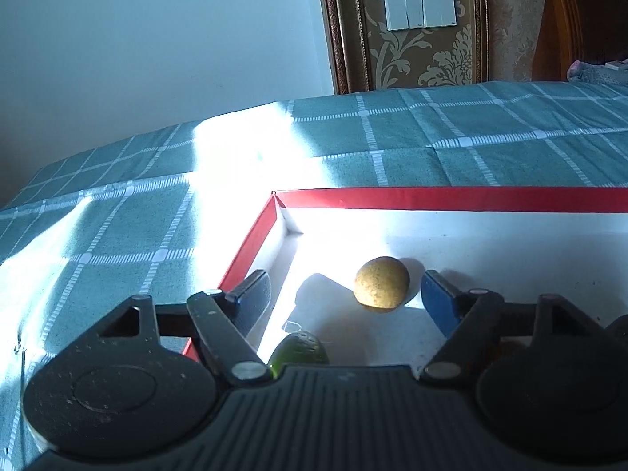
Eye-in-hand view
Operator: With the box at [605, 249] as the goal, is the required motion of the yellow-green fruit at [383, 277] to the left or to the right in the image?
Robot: right
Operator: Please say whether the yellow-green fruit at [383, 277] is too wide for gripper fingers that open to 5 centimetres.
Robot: No
